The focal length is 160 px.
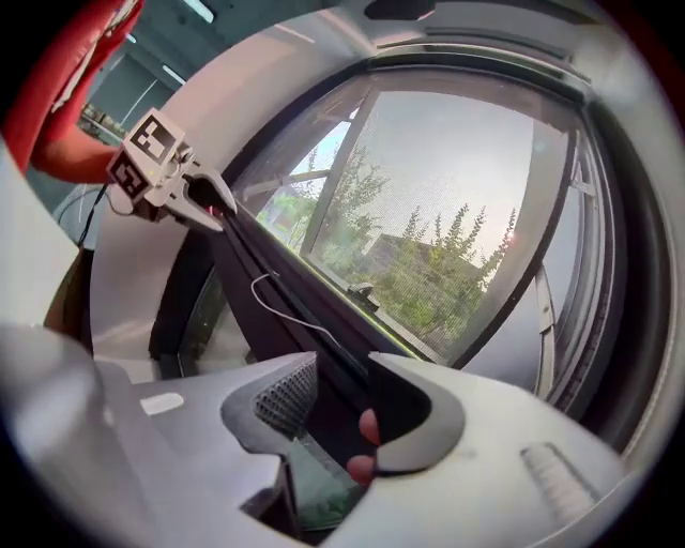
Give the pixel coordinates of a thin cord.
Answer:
(279, 314)

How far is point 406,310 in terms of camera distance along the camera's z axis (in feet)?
1.497

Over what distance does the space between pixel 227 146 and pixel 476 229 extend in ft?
2.193

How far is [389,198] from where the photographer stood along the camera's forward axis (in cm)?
46.3

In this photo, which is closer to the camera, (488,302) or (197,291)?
(488,302)

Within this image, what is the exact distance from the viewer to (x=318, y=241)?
65.8cm

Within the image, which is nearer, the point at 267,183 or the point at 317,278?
the point at 317,278

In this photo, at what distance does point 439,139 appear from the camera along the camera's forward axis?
0.345 meters

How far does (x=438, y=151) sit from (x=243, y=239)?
1.747ft

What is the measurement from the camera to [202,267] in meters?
0.429

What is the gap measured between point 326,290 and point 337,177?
0.560m

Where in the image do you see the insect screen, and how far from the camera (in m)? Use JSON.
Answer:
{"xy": [459, 236], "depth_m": 0.358}

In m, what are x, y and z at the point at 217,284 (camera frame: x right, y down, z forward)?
(-0.410, 0.033, 0.472)

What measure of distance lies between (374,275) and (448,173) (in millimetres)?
369

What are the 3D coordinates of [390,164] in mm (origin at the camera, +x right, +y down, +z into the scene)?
(157, -348, 445)

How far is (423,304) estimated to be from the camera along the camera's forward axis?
0.427m

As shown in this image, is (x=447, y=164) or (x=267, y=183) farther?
(x=267, y=183)

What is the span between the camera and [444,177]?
358 millimetres

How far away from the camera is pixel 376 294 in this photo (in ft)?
1.680
